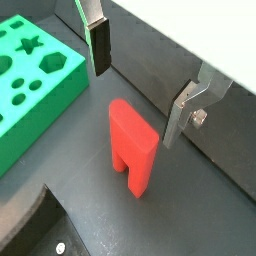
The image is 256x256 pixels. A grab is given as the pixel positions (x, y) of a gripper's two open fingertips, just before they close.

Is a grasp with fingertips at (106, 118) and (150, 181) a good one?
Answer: Yes

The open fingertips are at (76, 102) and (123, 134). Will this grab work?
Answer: No

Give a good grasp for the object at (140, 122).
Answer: [[108, 165], [150, 124]]

